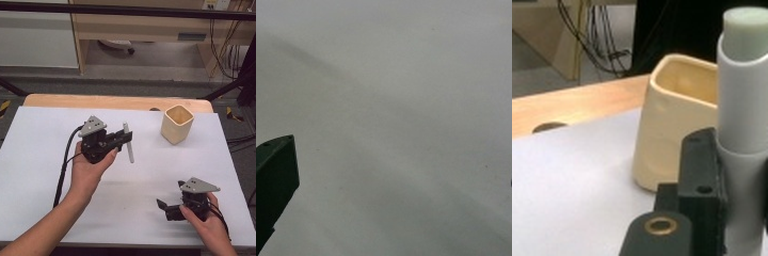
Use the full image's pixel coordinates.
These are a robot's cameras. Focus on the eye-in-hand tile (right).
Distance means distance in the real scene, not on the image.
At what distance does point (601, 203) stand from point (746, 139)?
0.28 meters

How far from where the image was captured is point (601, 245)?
0.32 m

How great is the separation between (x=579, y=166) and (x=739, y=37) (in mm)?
328

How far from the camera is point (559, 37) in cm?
174.2

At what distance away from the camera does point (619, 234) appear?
0.33 m

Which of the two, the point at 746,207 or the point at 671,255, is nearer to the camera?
the point at 671,255

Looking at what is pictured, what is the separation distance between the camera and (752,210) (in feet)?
0.32

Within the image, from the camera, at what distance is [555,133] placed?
16.97 inches

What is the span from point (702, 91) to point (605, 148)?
0.387 ft

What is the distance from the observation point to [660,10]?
4.601 ft

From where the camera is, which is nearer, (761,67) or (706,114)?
(761,67)

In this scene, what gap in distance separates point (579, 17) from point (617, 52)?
335 millimetres

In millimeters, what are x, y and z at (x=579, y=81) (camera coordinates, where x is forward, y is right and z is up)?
(1739, -245, 192)

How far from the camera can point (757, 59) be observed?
0.261 feet

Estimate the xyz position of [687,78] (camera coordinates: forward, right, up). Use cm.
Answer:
(38.0, 4.7, 4.7)

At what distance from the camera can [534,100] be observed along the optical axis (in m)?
0.51

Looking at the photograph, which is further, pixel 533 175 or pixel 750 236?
pixel 533 175
